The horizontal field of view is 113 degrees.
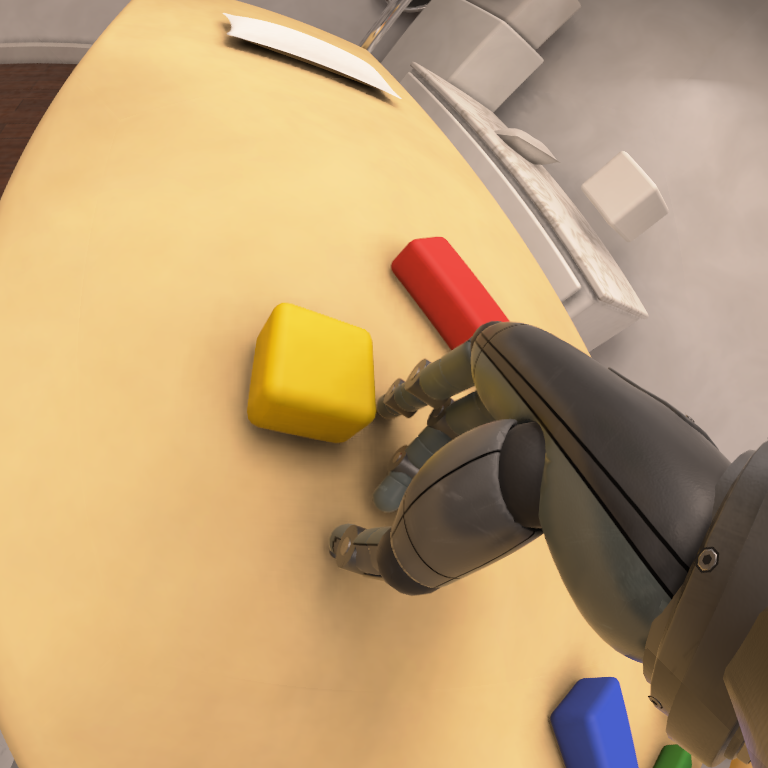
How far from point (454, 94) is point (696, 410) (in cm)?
171.3

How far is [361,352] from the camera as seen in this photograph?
0.671 feet

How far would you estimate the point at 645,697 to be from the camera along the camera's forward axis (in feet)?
0.858

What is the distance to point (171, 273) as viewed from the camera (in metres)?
0.203

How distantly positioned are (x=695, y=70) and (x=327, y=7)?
82.16 inches

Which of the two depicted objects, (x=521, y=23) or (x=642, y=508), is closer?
(x=642, y=508)

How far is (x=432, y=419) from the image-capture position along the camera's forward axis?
0.658 ft

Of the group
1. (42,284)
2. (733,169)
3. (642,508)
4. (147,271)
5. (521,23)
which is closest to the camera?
(642,508)

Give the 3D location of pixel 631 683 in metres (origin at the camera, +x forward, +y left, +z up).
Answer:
(0.259, -0.254, -0.307)

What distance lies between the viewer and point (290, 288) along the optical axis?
0.829ft

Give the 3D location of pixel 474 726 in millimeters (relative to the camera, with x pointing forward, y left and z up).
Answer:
(168, -55, -207)

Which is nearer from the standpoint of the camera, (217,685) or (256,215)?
(217,685)

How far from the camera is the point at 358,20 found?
1.728m

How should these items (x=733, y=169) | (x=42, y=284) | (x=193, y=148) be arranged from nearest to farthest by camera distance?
1. (x=42, y=284)
2. (x=193, y=148)
3. (x=733, y=169)

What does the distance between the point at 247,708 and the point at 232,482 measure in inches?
4.25

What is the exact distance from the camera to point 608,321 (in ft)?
3.935

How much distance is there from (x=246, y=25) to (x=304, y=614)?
771 mm

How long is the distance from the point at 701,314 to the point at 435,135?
1.396 m

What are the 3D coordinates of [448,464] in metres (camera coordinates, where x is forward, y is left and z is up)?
(0.094, -0.016, -0.020)

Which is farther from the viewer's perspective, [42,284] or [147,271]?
[147,271]

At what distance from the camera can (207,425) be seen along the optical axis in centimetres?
17.8

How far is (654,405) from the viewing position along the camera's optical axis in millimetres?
70

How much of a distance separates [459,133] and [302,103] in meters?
1.046
